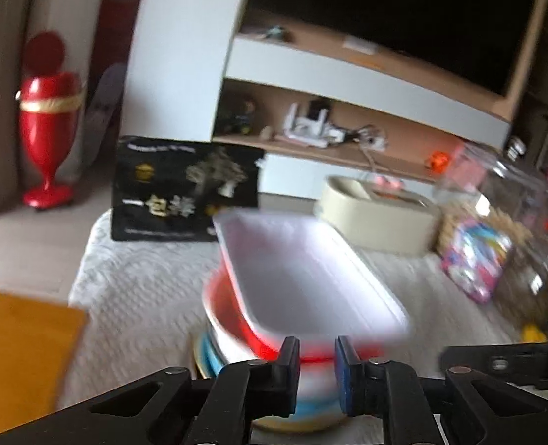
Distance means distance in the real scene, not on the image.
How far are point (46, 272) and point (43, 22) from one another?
1.077 m

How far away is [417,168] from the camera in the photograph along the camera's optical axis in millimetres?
2232

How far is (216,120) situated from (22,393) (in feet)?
5.953

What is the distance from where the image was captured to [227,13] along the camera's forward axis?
1.499m

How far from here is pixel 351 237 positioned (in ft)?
2.246

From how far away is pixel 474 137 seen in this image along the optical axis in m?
1.986

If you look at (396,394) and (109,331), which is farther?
(109,331)

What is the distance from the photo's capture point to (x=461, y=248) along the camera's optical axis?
65.9 centimetres

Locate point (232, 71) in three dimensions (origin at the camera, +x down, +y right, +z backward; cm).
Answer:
(-71.7, -20.7, -165.3)

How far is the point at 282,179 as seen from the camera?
195.5 cm

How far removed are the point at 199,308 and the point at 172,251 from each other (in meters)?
0.136

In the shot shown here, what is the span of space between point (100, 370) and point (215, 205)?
0.324 metres

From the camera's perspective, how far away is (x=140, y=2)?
4.625ft

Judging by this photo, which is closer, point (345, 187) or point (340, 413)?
point (340, 413)

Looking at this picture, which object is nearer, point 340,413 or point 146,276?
point 340,413

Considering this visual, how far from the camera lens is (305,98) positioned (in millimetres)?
2068

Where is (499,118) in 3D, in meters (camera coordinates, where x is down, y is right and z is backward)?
(-0.690, 1.380, -1.950)

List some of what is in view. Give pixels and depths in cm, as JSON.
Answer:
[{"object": "red vase", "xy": [48, 119], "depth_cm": 119.4}, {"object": "white rug", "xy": [140, 285], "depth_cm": 47.5}, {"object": "white rectangular tray", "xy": [308, 275], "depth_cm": 33.1}]
